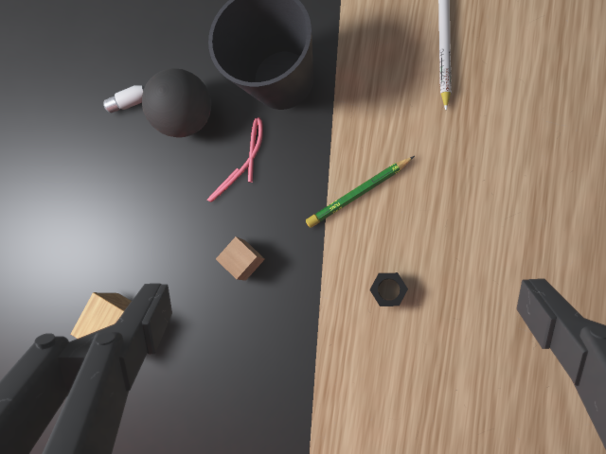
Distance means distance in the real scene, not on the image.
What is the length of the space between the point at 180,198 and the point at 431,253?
0.724 ft

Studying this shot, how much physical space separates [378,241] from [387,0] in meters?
0.211

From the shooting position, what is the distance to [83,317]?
40.8cm

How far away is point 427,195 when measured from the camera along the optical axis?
405 mm

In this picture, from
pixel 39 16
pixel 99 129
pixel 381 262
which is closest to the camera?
pixel 381 262

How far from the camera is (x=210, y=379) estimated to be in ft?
1.373

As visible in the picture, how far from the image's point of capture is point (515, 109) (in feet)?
1.317

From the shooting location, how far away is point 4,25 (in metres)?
0.511

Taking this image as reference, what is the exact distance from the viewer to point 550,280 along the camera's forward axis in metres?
0.378

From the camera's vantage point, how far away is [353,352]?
399 millimetres

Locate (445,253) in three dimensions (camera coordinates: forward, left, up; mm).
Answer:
(396, -113, -21)

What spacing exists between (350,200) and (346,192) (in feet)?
0.037

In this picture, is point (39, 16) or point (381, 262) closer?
point (381, 262)

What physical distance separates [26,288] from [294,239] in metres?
0.252

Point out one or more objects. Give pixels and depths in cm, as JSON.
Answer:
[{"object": "pencil", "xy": [357, 192], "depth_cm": 40.9}, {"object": "plug", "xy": [124, 99], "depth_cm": 45.5}, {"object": "ball", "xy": [176, 102], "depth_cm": 40.2}, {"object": "pen", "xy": [445, 51], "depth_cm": 41.0}, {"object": "block", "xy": [240, 258], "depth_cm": 40.3}, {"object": "nut", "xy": [382, 278], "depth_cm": 39.0}]

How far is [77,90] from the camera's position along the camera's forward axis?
484mm

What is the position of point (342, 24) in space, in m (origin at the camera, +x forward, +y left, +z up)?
(0.441, -0.035, 0.178)
